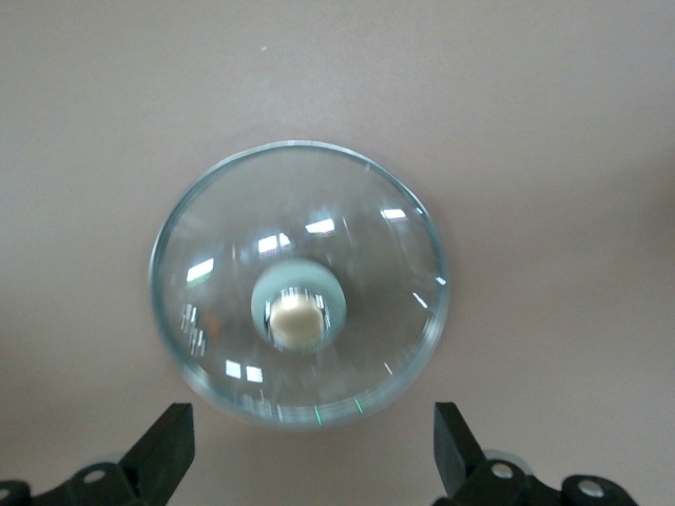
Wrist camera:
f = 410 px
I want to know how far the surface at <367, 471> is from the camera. 375 millimetres.
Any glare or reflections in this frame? Yes, bright reflections on the glass.
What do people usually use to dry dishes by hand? A dish towel.
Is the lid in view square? No, it's round.
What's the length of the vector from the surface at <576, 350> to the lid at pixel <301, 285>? 254 millimetres.
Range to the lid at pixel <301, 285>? 318 millimetres.
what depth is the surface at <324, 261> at 331 millimetres.
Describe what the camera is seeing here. A round clear glass lid with a tan knob sits on a plain beige-grey surface, with two black gripper fingers at the bottom of the frame.
